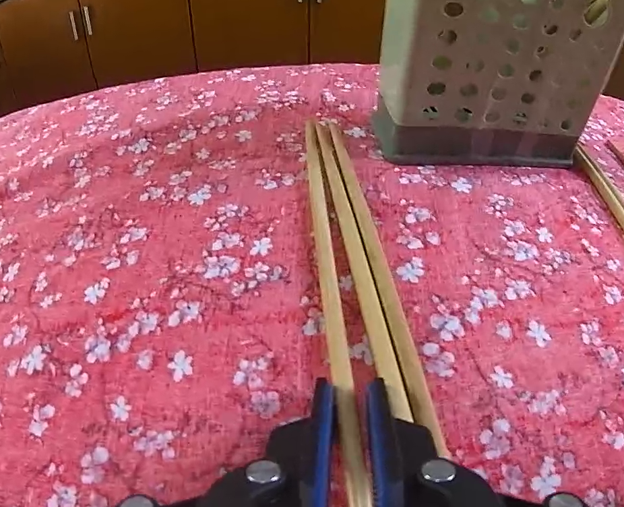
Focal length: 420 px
Q: Estimate the camera's range to the surface at (x=250, y=373).
A: Its depth is about 130 mm.
Q: is the camera less than 400 mm away from the surface at (x=172, y=296)
Return a boolean.
A: true
Q: I want to know how far the surface at (x=615, y=460) is from the camera.
A: It's 98 mm away.
Q: How far back from the lens is the surface at (x=302, y=47)?
A: 1231 mm from the camera.
